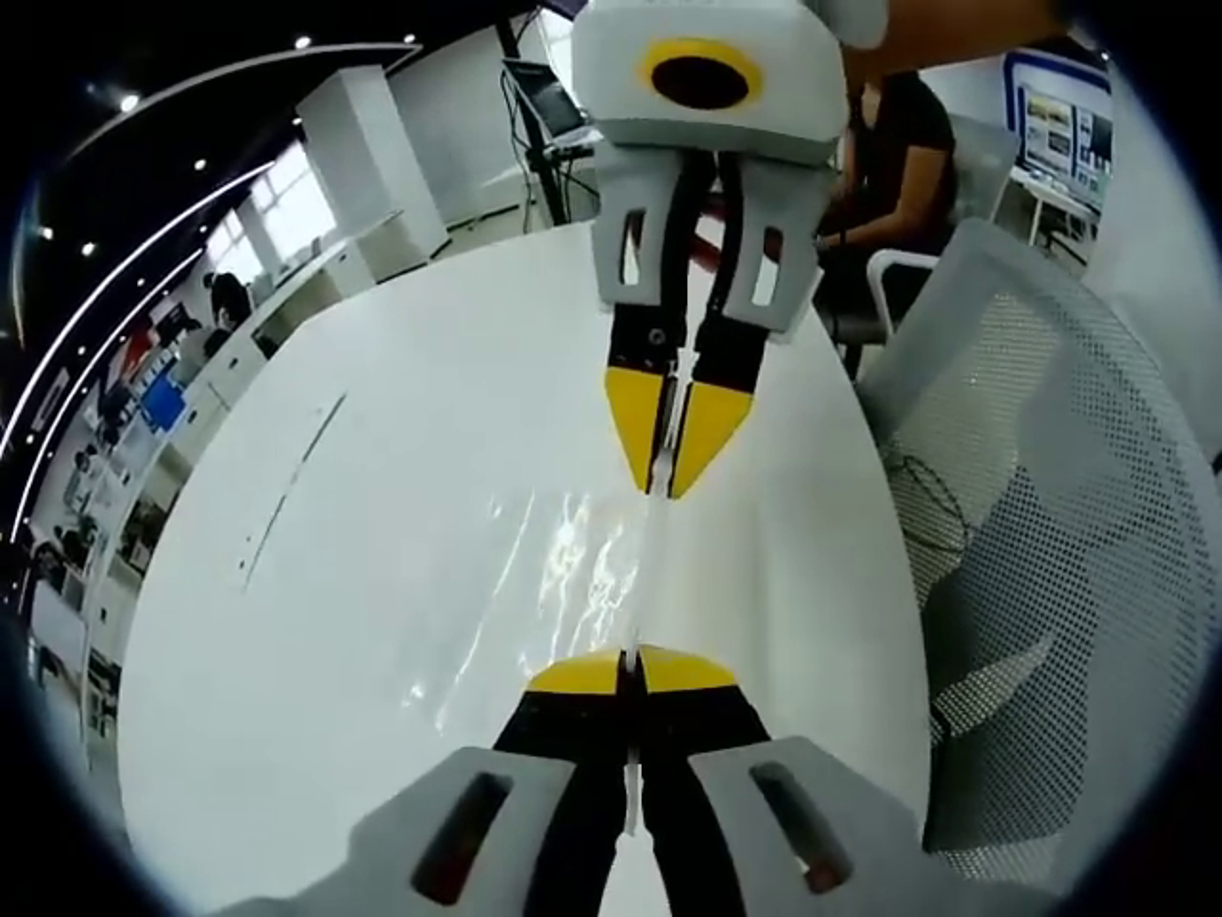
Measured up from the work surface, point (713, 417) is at 10.6 cm.
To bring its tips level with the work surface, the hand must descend 8.4 cm.
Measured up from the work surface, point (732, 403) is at 11.0 cm.
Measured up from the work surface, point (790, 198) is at 17.3 cm.
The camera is 20.8 cm above the work surface.
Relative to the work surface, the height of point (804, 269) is 15.0 cm.
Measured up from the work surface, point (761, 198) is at 17.2 cm.
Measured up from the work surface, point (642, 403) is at 11.1 cm.
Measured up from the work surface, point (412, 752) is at 0.0 cm.
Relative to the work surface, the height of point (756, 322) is 13.4 cm.
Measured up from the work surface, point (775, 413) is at 0.0 cm.
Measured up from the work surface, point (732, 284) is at 14.6 cm.
